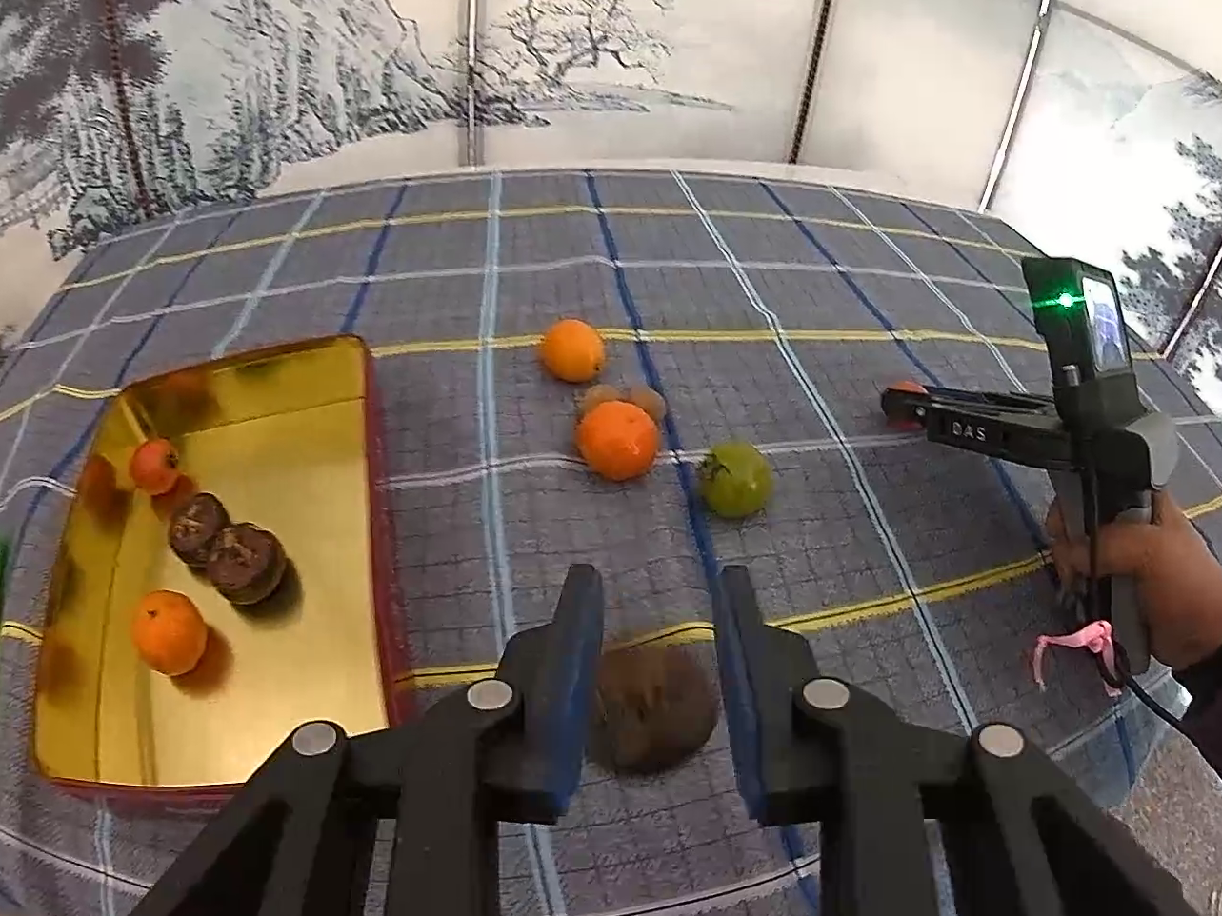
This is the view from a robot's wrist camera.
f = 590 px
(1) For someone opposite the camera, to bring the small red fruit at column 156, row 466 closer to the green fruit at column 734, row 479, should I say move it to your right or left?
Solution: left
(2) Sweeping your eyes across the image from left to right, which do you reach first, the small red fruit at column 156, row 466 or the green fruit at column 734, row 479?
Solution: the small red fruit
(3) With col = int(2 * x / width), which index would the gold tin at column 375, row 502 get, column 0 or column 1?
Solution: column 0
